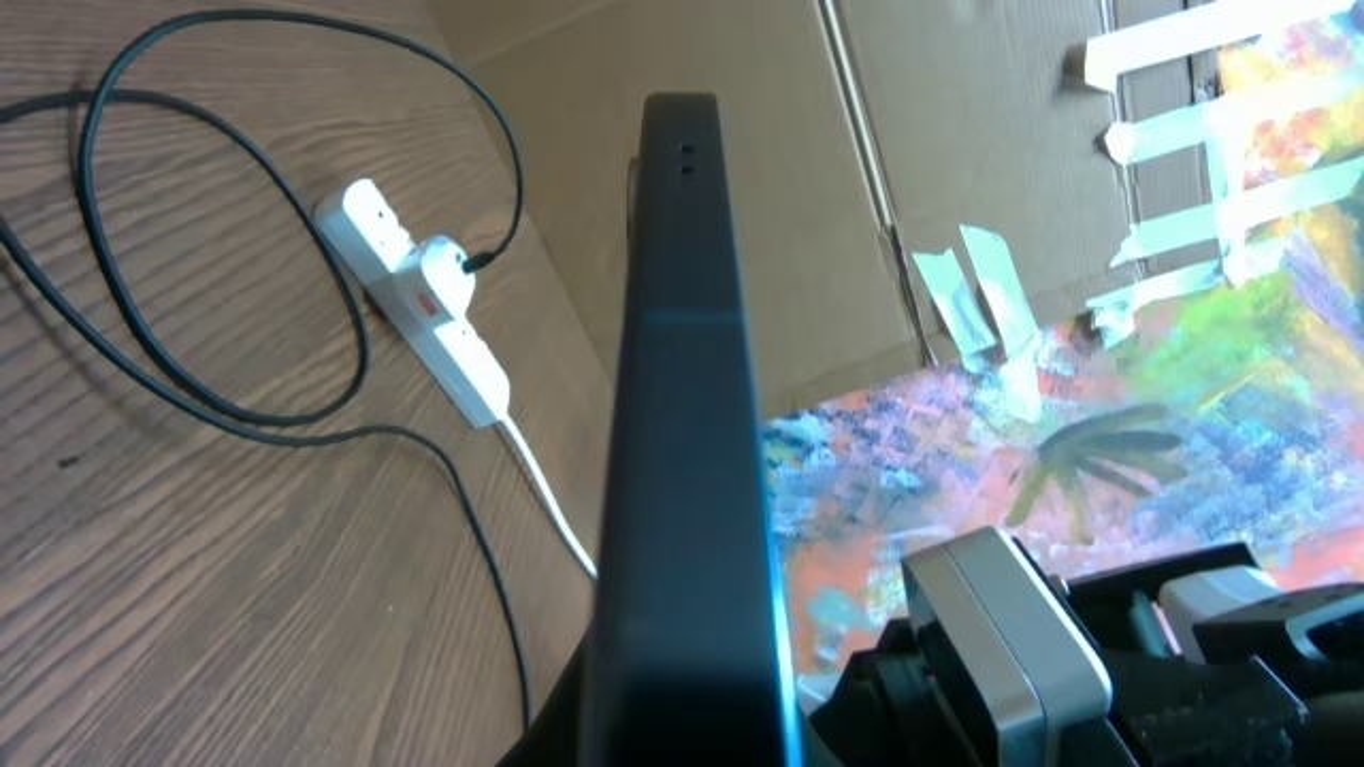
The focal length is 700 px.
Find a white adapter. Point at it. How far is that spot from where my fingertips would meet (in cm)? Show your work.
Where the fingertips would meet: at (677, 630), depth ≈ 9.5 cm
White adapter: at (414, 278), depth ≈ 46.8 cm
Forward = object depth − fingertip depth = 46.8 − 9.5 = 37.3 cm
Right of the fingertips ≈ -18.2 cm
Down from the fingertips ≈ -10.6 cm
Distance = √(forward² + right² + down²) = √(37.3² + (-18.2)² + (-10.6)²) = 42.8 cm
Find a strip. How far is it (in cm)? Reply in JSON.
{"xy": [1318, 188], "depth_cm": 91.9}
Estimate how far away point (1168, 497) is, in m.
1.137
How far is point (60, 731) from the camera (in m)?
0.223
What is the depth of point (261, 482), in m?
0.335
